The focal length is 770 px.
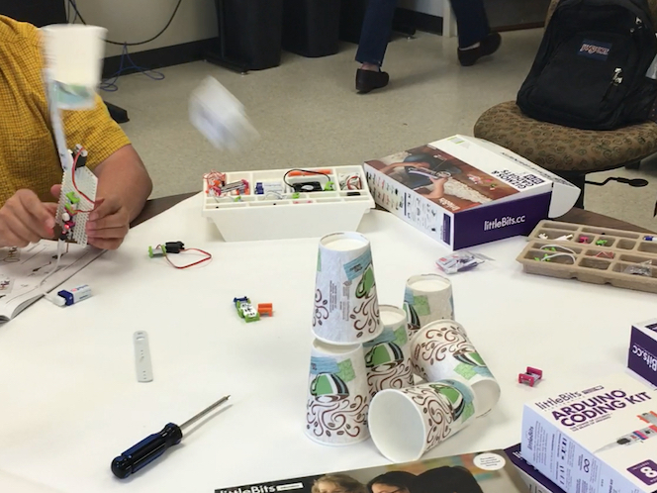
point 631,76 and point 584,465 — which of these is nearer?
point 584,465

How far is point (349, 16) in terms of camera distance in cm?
495

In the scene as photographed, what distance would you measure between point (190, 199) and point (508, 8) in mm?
4016

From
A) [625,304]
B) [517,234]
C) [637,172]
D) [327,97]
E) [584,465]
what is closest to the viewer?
[584,465]

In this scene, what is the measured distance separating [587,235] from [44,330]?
0.88 m

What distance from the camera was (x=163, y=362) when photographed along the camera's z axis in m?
1.05

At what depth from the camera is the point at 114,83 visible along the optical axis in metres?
4.32

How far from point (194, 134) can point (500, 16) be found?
246 cm

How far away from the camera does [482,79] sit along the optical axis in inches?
163

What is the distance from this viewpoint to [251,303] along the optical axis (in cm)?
118

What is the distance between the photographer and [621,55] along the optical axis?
223cm

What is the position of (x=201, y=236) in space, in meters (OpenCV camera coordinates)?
(-0.23, -0.02, 1.42)

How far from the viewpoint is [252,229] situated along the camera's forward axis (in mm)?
1390

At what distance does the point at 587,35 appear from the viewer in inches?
91.0

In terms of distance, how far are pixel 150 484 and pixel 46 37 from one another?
0.67m

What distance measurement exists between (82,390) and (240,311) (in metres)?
0.26

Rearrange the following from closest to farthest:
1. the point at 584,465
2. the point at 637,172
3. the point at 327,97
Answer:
the point at 584,465 → the point at 637,172 → the point at 327,97

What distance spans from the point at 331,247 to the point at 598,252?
1.87 ft

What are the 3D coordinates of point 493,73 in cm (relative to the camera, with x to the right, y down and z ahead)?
(90, -95, 423)

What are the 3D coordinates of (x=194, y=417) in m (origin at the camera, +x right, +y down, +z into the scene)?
(-0.16, 0.21, 0.93)

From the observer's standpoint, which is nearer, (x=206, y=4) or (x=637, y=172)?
(x=637, y=172)

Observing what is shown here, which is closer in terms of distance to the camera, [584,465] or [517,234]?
[584,465]

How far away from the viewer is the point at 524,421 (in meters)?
0.80
